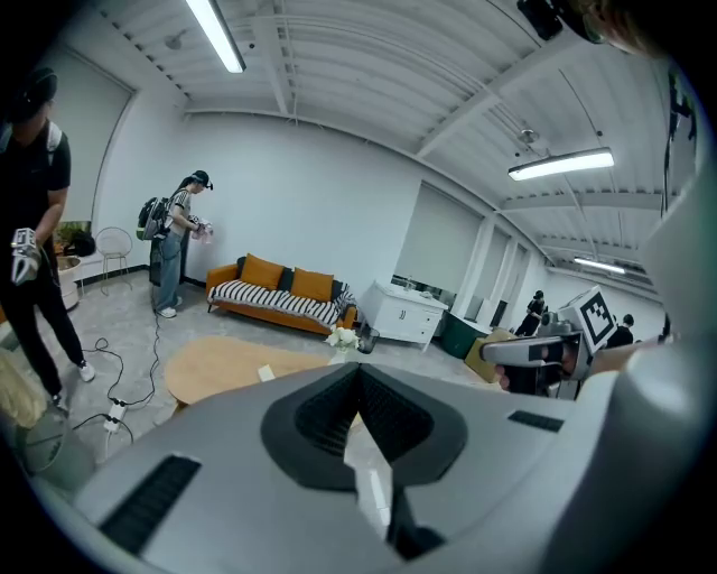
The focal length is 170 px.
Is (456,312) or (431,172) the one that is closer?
(431,172)

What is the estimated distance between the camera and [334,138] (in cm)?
191.9

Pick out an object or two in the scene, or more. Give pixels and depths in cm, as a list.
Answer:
- table (223, 363): 65.7 cm

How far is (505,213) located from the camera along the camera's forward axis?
2437mm

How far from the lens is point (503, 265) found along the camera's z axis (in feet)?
10.407

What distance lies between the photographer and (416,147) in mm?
1954

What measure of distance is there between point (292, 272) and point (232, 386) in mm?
1707

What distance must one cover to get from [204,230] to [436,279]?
3.406m

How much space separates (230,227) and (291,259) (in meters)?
0.981

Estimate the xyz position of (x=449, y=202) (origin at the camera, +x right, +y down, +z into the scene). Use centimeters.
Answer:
(160.3, -141.5, 257.6)

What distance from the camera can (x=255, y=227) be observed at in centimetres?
200.2

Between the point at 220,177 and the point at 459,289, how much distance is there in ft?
14.441

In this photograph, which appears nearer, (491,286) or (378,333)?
(378,333)

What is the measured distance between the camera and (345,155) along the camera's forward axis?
2.010m

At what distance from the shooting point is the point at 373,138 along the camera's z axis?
72.55 inches

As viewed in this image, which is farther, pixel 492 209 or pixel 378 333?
pixel 492 209

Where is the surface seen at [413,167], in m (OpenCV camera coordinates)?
(0.858, -1.764, 2.217)

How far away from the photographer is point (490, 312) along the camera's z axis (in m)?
3.293
